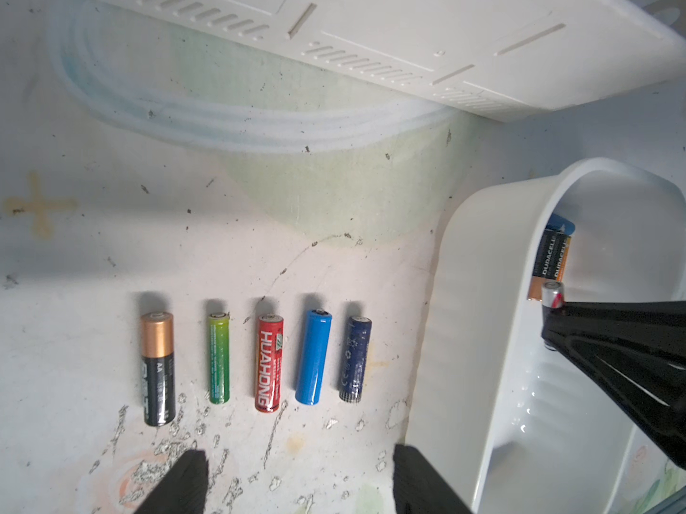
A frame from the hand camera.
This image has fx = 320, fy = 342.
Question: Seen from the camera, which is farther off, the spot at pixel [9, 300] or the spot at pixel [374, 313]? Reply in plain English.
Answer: The spot at pixel [374, 313] sits farther back.

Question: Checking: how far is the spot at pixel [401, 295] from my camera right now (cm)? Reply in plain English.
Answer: I'd estimate 21.1 cm.

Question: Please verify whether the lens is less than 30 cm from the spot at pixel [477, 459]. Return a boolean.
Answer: True

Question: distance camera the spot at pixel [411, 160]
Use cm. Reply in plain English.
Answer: Its depth is about 19.7 cm.

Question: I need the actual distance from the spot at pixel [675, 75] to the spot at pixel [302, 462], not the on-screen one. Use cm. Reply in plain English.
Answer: It's about 25.6 cm.

